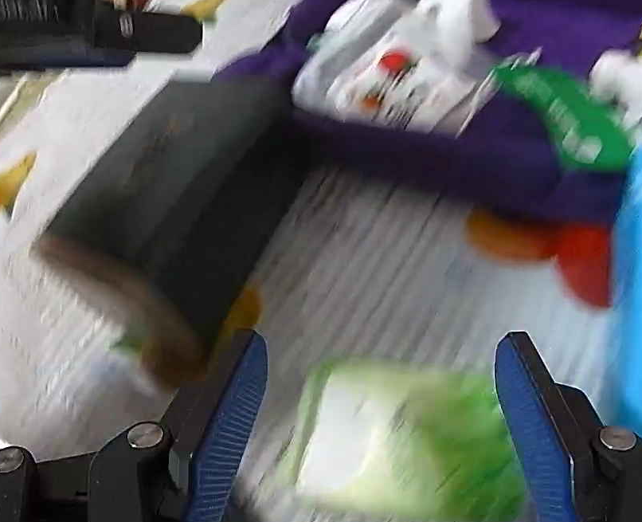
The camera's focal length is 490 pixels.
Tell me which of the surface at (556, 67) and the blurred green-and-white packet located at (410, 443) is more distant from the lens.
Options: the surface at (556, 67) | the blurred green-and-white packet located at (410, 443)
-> the surface at (556, 67)
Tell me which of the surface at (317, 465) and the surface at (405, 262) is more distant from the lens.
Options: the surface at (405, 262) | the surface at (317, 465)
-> the surface at (405, 262)
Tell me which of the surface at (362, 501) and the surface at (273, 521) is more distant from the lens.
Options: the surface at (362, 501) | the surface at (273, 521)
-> the surface at (273, 521)
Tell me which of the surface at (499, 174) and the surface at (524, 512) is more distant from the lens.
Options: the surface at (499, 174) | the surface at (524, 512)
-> the surface at (499, 174)
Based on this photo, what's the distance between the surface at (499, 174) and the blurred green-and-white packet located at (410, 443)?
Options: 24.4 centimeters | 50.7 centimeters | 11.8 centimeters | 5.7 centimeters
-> 11.8 centimeters
